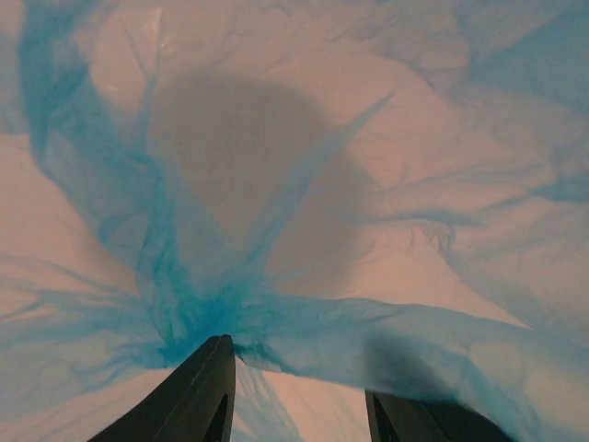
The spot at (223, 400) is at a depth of 8.4 centimeters.
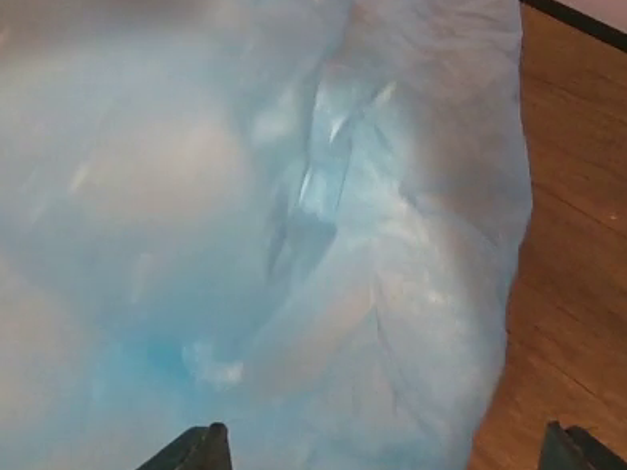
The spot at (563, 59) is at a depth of 55.3 centimeters.
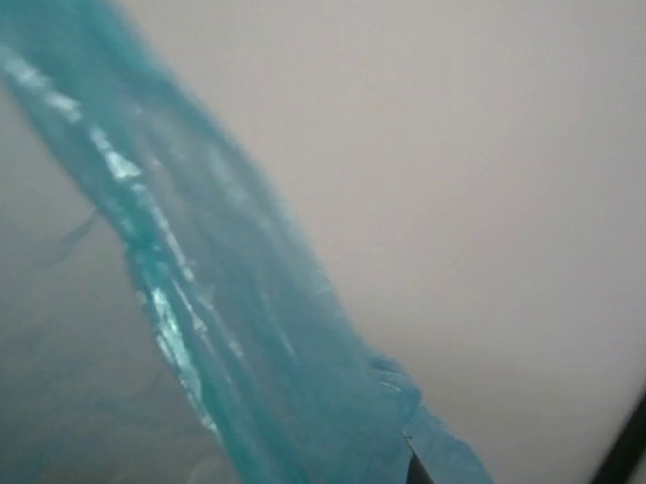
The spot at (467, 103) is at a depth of 60.3 centimeters.
